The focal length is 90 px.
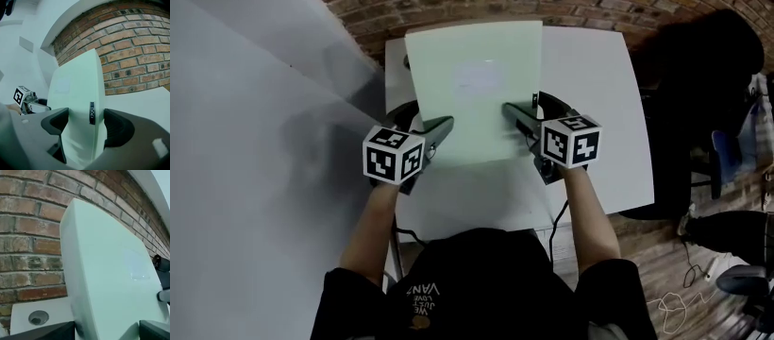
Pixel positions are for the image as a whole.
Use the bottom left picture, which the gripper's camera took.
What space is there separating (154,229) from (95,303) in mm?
911

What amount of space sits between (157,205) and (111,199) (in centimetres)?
40.8

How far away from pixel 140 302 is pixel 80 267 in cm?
8.1

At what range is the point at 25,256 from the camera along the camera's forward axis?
28.2 cm

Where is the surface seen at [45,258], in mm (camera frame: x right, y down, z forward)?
(-139, 8, 315)

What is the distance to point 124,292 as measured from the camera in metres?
0.08

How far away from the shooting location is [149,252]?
695mm

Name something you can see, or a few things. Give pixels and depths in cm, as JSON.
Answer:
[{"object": "slab", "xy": [103, 283], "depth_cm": 7.1}]

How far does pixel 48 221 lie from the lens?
30.1 centimetres

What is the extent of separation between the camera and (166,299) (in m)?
0.12

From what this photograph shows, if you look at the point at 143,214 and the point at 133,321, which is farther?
the point at 143,214

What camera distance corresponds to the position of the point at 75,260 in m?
0.08

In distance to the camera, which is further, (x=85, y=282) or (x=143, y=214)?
(x=143, y=214)

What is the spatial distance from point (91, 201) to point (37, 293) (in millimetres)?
417

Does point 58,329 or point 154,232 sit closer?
point 58,329

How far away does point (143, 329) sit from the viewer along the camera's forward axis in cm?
5.2

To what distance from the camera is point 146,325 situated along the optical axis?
5.0 centimetres

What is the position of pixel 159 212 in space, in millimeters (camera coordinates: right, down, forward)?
(566, -386, 558)
